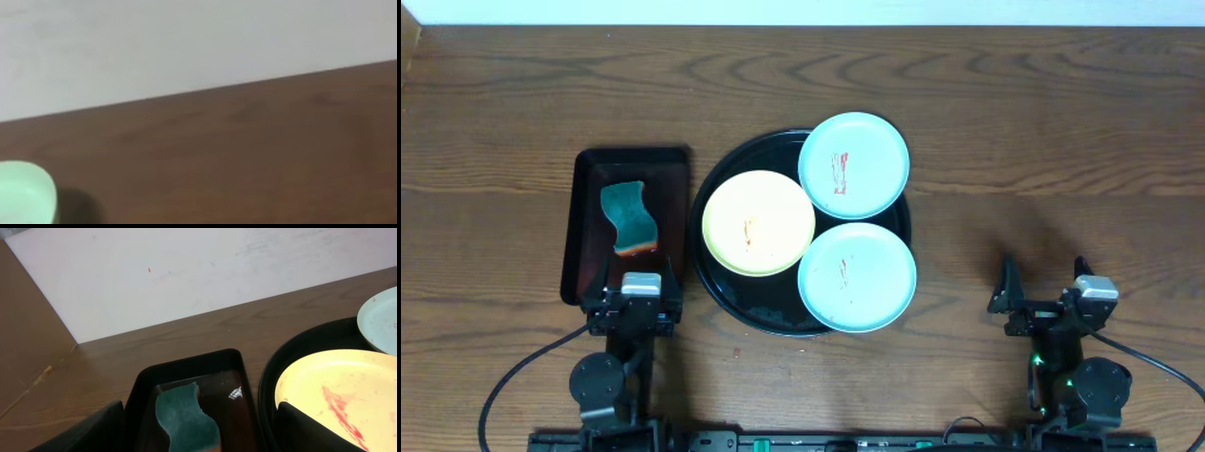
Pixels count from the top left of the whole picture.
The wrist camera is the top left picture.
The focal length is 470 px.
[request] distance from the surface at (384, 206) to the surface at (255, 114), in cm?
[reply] 21 centimetres
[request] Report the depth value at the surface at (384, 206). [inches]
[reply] 14 inches
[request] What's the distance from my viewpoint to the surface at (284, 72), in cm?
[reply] 62 centimetres
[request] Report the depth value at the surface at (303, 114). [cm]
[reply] 52 centimetres
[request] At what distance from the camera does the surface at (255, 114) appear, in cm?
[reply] 54 centimetres
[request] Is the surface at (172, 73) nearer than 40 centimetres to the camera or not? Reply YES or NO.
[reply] NO
